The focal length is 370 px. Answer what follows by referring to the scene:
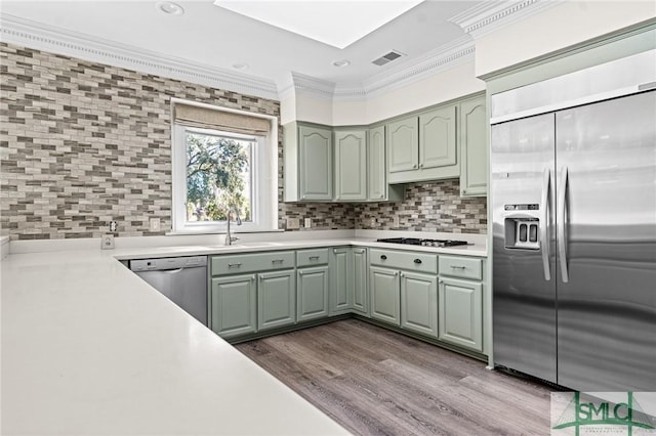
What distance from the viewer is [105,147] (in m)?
3.14

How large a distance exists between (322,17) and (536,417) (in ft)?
9.93

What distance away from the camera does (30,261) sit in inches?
89.5

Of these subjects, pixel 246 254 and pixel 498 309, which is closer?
pixel 498 309

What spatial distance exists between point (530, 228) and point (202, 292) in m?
2.49

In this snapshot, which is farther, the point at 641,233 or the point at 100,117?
the point at 100,117

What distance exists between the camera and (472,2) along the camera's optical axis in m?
2.57

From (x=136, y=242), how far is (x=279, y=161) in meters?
1.68

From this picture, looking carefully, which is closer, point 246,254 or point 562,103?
point 562,103

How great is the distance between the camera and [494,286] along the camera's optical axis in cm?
266

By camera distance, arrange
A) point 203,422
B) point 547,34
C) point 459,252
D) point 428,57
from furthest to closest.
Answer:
point 428,57 > point 459,252 > point 547,34 > point 203,422

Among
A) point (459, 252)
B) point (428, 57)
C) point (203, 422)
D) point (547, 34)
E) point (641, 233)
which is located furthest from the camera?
point (428, 57)

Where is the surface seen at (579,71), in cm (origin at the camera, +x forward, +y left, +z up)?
(223, -150, 88)

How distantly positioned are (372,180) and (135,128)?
2.38m

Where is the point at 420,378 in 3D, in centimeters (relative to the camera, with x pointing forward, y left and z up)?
(257, -64, -110)

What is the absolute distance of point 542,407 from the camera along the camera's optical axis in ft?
7.11

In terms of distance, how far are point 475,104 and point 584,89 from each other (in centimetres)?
102

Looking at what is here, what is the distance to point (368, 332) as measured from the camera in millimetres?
3604

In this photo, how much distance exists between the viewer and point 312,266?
3709mm

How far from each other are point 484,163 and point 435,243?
0.84 meters

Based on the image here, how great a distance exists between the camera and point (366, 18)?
289 centimetres

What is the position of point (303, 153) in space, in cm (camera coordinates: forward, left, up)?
(407, 26, 71)

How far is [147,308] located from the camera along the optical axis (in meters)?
1.07
